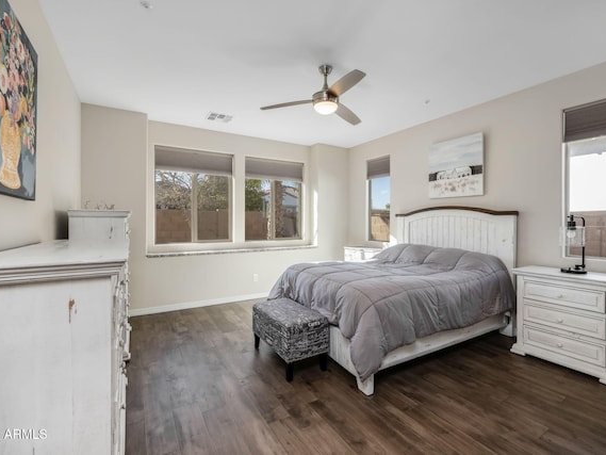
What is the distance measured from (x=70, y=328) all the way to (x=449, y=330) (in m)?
2.74

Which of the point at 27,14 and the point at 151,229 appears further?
the point at 151,229

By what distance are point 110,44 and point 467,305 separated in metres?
3.78

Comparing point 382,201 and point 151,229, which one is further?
point 382,201

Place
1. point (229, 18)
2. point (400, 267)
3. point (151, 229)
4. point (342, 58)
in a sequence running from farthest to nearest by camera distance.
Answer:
point (151, 229) → point (400, 267) → point (342, 58) → point (229, 18)

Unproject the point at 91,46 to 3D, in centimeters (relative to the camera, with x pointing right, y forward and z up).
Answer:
(-173, 253, 148)

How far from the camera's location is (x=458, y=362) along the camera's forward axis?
2698 mm

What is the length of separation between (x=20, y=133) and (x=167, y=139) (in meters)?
2.96

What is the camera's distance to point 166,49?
8.40 feet

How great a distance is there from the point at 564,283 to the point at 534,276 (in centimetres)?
24

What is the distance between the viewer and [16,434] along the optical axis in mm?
935

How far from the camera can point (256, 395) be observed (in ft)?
7.30

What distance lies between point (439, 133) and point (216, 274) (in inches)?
149

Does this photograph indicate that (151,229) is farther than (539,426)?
Yes

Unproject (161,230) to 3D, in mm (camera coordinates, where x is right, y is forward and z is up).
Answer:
(-2099, 4558, -48)

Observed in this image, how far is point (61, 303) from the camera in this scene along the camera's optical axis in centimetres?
98

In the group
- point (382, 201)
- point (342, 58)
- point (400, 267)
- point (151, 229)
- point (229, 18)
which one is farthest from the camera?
point (382, 201)

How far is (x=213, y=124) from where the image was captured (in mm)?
4447

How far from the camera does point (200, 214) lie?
15.8 feet

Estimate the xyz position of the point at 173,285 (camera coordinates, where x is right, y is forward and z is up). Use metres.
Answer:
(-1.82, 4.29, -0.80)

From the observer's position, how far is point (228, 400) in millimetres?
2177

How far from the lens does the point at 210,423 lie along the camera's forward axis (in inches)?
76.2

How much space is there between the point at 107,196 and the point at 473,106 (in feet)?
15.4
